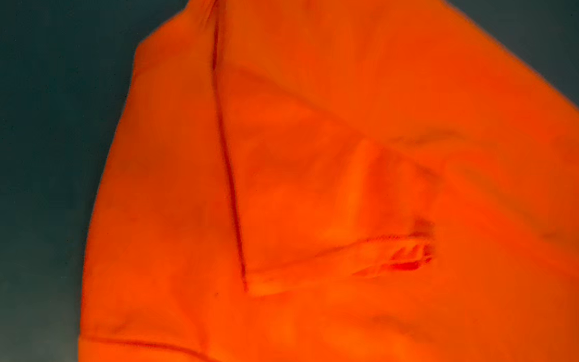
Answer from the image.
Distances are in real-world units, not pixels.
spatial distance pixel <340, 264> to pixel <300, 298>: 34mm
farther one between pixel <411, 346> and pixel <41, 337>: pixel <411, 346>
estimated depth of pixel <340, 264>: 243mm
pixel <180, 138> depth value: 201mm
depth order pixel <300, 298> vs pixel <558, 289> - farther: pixel <558, 289>
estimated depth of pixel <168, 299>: 192mm
